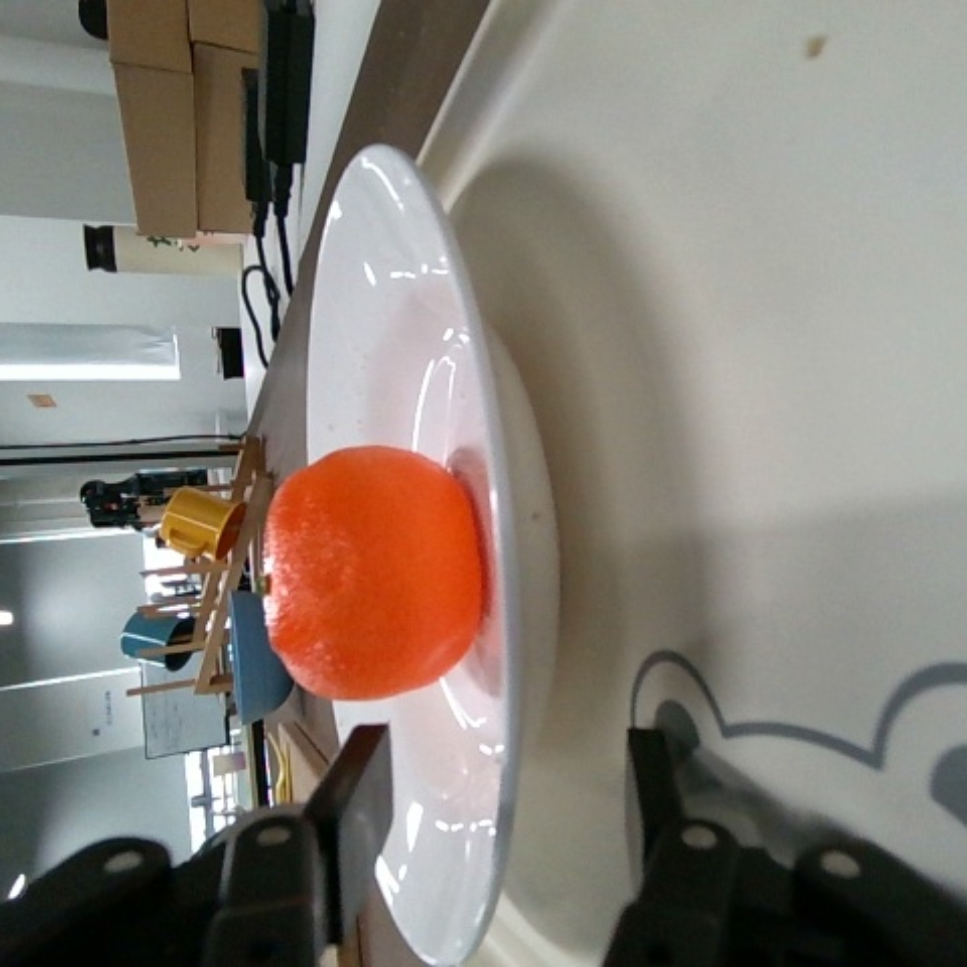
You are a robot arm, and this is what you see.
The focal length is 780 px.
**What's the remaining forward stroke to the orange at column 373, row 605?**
roughly 3.3 centimetres

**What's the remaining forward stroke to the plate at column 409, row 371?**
roughly 11.2 centimetres

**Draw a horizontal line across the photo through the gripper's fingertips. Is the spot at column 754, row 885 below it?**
yes

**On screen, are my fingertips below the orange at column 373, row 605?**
yes

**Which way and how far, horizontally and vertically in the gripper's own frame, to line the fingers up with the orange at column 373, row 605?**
left by 3.6 centimetres and up by 2.7 centimetres

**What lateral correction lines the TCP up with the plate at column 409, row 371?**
left by 4.1 centimetres

